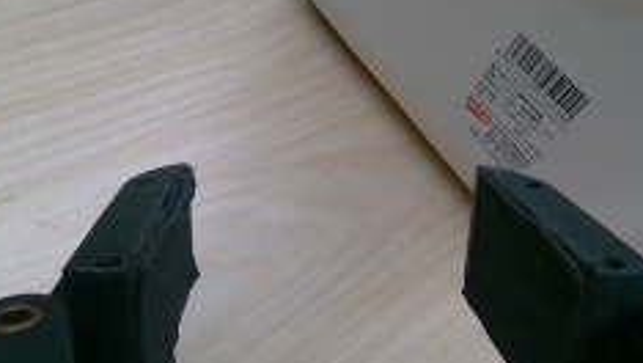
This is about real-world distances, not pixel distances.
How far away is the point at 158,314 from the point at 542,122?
0.11 metres

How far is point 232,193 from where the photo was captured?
0.586 ft

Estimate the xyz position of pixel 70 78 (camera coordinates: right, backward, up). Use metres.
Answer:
(-0.081, -0.187, 0.033)

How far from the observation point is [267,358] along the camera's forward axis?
0.15m

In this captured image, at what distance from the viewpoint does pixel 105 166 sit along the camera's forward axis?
0.17m

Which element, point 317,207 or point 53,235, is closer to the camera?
point 53,235

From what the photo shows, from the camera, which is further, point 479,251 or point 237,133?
point 237,133

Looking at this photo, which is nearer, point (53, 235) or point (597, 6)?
point (597, 6)

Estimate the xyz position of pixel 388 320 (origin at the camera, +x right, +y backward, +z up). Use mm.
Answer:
(19, -169, -39)

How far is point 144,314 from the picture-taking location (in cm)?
7.3

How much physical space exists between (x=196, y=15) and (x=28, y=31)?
5.9 cm

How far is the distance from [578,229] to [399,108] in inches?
5.46

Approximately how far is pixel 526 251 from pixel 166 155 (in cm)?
12.2

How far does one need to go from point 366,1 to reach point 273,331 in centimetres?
10.8

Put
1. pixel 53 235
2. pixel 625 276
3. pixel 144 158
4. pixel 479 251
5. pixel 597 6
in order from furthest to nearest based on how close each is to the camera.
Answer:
pixel 144 158
pixel 53 235
pixel 597 6
pixel 479 251
pixel 625 276

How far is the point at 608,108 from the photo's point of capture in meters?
0.14

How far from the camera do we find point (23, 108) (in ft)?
0.58

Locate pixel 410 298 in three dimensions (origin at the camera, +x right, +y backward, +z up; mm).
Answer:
(26, -175, -34)

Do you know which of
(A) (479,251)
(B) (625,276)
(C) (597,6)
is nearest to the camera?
(B) (625,276)

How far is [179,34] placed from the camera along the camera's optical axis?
0.690 feet

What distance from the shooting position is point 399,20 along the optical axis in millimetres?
184

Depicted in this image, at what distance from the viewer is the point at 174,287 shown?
0.09 m

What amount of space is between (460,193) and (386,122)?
0.117ft
